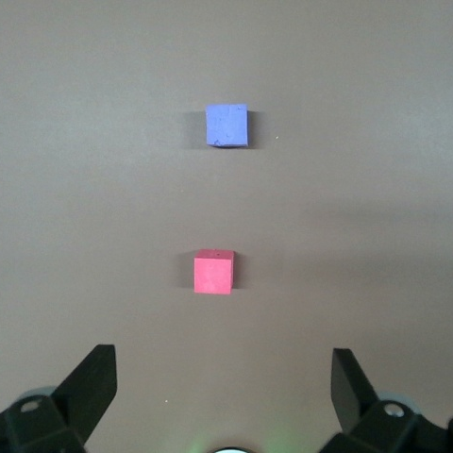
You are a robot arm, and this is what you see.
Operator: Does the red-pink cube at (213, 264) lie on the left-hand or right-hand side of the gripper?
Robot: Left
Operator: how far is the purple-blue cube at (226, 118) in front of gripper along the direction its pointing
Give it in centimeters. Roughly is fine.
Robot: Around 40 cm
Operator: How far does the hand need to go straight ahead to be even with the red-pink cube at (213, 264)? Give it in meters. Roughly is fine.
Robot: Around 0.42 m
